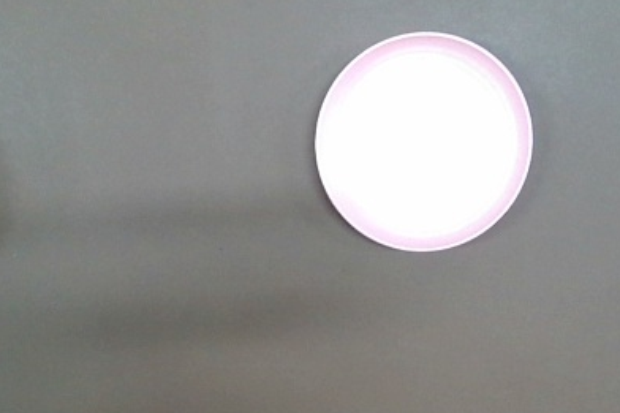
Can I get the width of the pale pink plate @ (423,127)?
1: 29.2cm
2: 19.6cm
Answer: 2
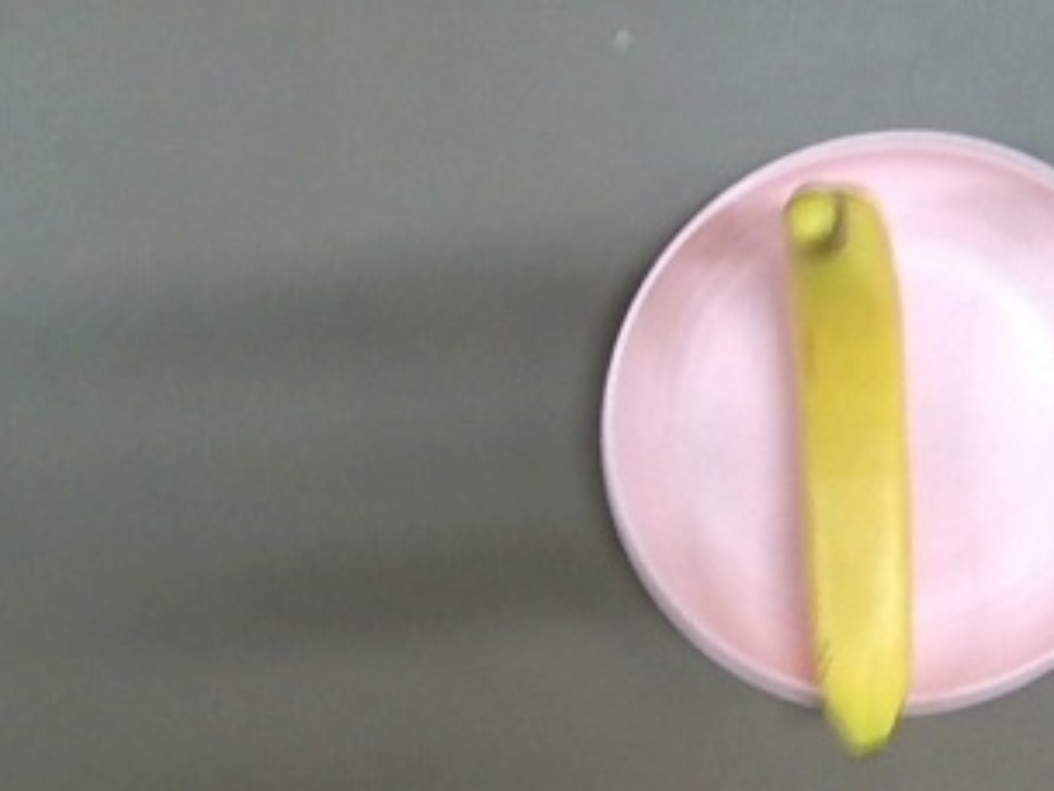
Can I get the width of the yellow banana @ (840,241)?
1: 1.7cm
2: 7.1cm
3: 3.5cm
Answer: 3
